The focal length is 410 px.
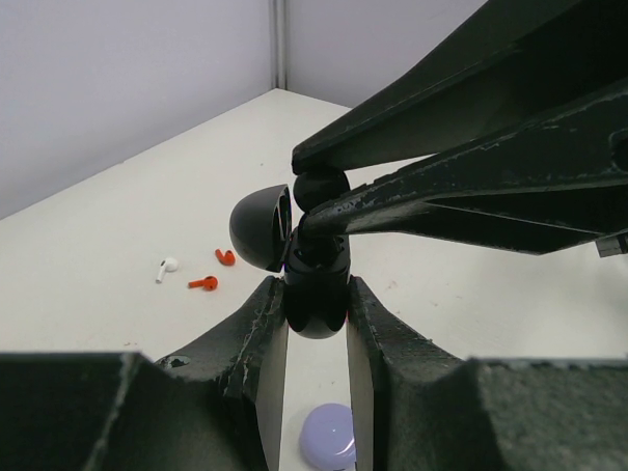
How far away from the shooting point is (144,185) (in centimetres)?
58.9

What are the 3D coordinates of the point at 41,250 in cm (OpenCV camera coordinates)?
(-32.2, 1.8, 47.8)

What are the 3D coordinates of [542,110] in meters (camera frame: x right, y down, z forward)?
(0.062, -0.034, 0.109)

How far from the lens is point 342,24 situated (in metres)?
0.79

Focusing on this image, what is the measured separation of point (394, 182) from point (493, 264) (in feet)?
1.41

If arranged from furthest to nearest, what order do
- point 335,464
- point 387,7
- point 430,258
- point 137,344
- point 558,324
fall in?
point 387,7, point 430,258, point 558,324, point 137,344, point 335,464

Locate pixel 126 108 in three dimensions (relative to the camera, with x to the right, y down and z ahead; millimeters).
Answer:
(-295, -200, 638)

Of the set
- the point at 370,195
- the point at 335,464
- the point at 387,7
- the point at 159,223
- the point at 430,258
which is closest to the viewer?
the point at 370,195

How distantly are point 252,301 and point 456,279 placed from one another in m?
0.39

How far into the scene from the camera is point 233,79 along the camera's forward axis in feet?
2.66

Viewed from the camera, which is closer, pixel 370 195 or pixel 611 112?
pixel 611 112

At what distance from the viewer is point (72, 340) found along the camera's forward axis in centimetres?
38.4

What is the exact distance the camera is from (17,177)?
0.54 metres

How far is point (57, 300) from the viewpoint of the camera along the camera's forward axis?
42.1 cm

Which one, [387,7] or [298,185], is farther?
[387,7]

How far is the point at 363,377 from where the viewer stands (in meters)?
0.08

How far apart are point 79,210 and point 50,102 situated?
0.15 metres

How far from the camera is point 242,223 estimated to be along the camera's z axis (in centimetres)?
12.5

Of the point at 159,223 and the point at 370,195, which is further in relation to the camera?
the point at 159,223

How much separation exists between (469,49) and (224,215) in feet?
1.56

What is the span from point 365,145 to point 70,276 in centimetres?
44.4

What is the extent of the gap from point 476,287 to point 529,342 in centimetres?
7.8

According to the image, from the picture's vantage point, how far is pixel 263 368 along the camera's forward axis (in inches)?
3.40
